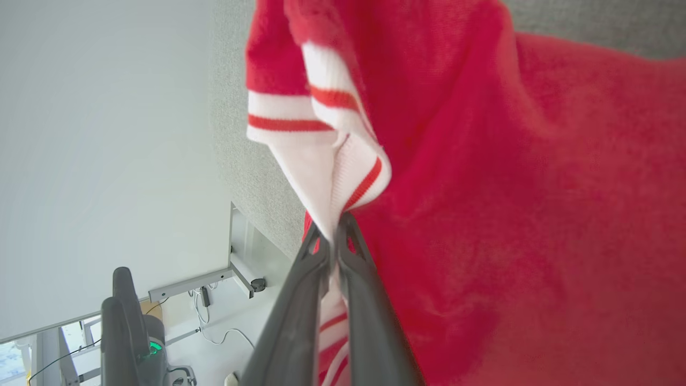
What's the length of the vector from the spot at column 65, row 80 to the spot at column 99, row 136?
A: 32 cm
B: 15 cm
Answer:
B: 15 cm
What depth does the camera see the spot at column 621, row 364 at?
A: 9 cm
B: 16 cm
Answer:
A: 9 cm
is the camera less than 28 cm away from the spot at column 99, row 136
A: No
B: Yes
Answer:
A: No
Give the depth of the spot at column 143, row 83 relative to the camera.
A: 59 cm
B: 10 cm
C: 33 cm
D: 18 cm
Answer:
A: 59 cm
Tell me if the spot at column 65, row 80 is beyond 100 cm from the camera.
A: No
B: Yes
Answer:
A: No
The spot at column 71, row 41 is less than 21 cm from camera, true?
A: Yes
B: No
Answer:
B: No
